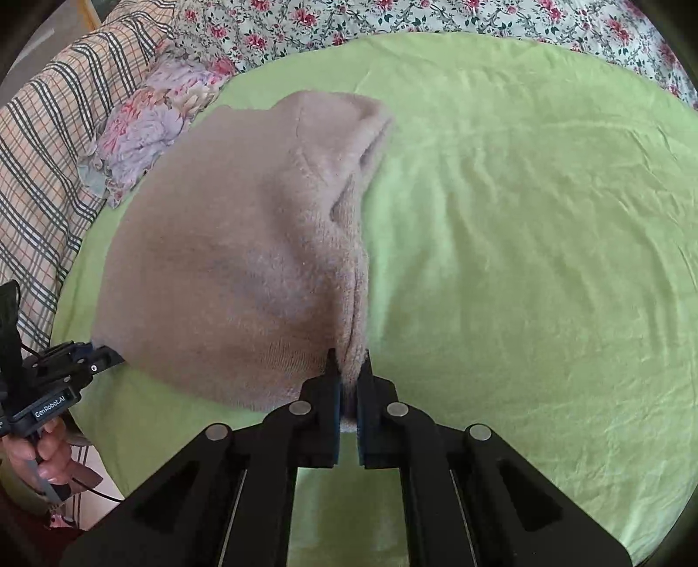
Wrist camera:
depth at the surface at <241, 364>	4.5 inches
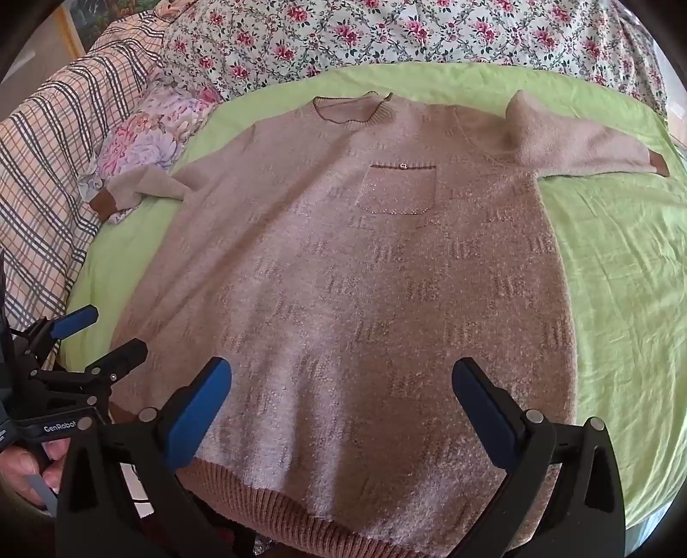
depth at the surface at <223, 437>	5.6 inches
